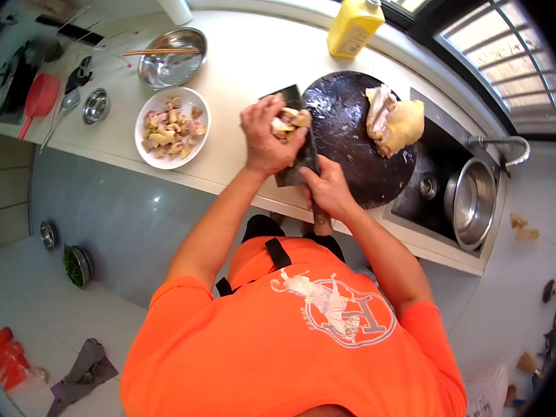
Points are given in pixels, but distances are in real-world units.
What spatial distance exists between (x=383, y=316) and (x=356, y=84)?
0.521 meters

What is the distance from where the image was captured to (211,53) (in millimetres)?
490

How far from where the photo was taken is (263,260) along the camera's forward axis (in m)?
0.448

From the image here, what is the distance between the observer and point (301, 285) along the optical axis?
0.976 ft

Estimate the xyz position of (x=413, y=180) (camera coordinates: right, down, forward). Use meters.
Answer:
(0.573, -0.116, 0.761)

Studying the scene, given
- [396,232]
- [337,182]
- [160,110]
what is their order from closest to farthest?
[337,182] < [160,110] < [396,232]

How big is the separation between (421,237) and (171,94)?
872mm

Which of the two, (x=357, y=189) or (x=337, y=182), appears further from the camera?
(x=357, y=189)

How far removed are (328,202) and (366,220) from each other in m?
0.078

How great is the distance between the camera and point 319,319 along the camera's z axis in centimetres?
25.0

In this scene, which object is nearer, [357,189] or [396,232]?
[357,189]

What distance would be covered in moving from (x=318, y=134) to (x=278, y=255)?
0.295m

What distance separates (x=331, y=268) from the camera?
0.397 m

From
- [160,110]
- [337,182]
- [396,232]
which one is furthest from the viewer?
[396,232]

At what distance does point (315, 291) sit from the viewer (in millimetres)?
299

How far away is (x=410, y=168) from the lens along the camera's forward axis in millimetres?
506

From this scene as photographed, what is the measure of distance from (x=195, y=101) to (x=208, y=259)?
0.413m

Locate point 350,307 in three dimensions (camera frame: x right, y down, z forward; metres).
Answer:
(0.116, 0.152, 0.293)

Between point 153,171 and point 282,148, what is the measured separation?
384 mm

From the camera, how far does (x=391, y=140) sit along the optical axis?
1.471 feet

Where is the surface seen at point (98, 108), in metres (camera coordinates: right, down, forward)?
(-0.644, -0.376, 0.508)

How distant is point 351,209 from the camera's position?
14.34 inches
